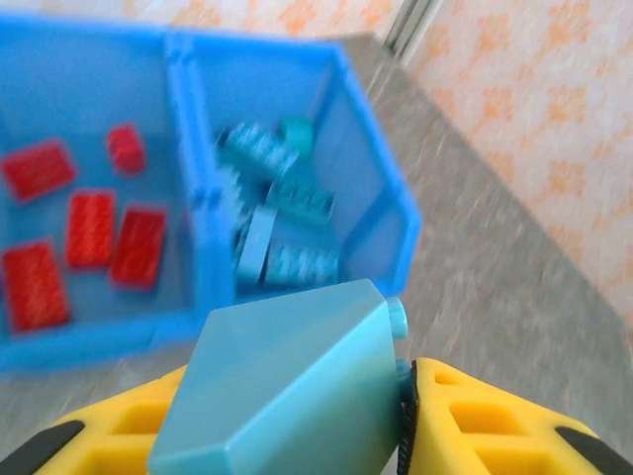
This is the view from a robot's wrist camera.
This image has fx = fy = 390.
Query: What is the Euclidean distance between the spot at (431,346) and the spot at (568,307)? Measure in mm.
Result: 200
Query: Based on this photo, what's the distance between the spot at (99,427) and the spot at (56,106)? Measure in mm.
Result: 361
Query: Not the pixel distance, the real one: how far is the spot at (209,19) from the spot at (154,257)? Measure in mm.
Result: 314
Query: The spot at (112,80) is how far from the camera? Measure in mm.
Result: 328
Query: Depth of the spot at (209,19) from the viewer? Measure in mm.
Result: 458
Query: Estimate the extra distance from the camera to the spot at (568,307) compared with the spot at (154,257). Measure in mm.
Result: 139
